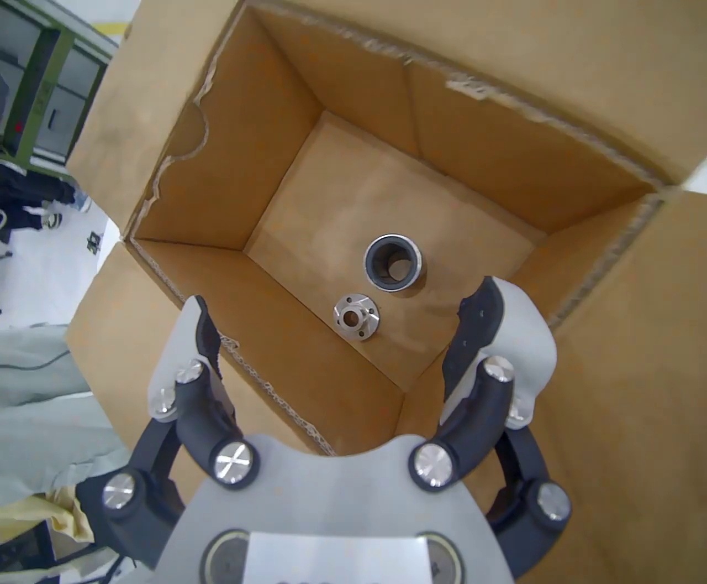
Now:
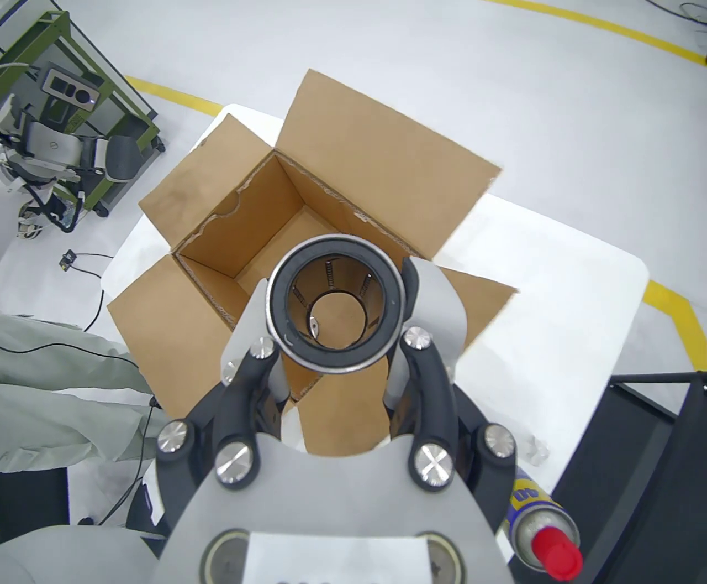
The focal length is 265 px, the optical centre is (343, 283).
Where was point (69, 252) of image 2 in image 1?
[92, 234]
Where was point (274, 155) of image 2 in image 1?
[247, 6]
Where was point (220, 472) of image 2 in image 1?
on the gripper
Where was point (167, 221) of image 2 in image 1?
[104, 187]
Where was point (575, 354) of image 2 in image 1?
out of view
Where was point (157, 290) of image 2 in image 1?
[117, 304]
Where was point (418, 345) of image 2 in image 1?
moved
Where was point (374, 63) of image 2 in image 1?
out of view
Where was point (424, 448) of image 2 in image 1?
on the gripper
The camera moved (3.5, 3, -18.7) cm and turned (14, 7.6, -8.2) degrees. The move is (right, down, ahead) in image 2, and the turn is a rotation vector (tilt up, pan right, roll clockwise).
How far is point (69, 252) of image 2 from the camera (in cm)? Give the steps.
In image 1: (92, 234)
Lens distortion: too large to triangulate
Depth ≈ 154.6 cm
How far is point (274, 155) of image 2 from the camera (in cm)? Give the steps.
In image 1: (247, 6)
Lens distortion: too large to triangulate
Depth ≈ 41.0 cm
